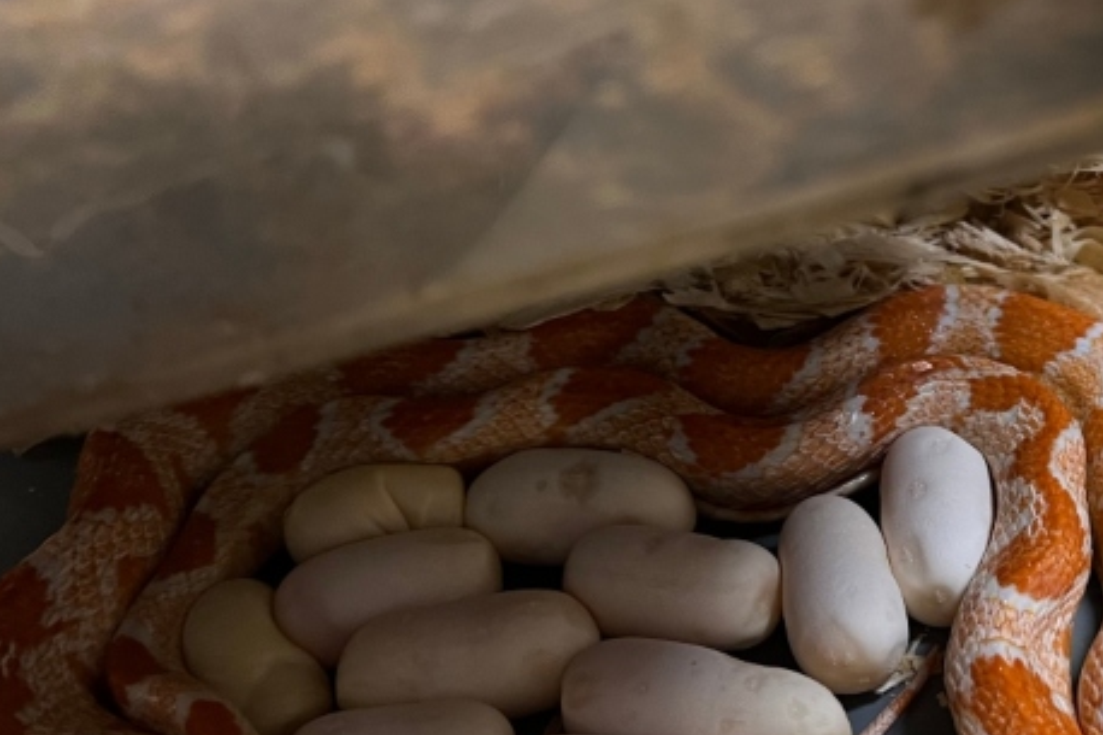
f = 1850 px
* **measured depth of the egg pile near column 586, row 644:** 0.255 m
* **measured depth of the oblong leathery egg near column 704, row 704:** 0.246 m
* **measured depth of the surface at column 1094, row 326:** 0.279 m
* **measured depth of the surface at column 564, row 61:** 0.150 m
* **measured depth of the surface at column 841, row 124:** 0.152 m
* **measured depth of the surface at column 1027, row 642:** 0.250 m
